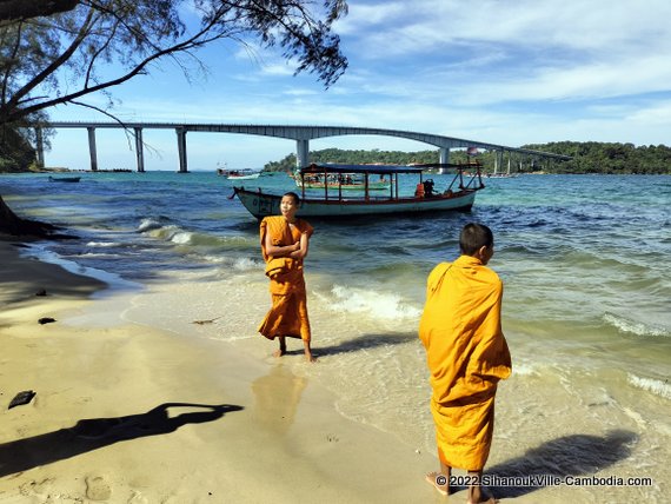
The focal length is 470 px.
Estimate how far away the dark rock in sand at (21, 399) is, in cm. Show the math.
Opposite edges: (9, 402), (36, 395)
Real span ≈ 21.2 cm
Span in pixels = sqrt((36 - 9)^2 + (402 - 395)^2) = 28 px
Distance = focal length * real span / span in pixels = 470 * 21.2 / 28 = 355.9 cm
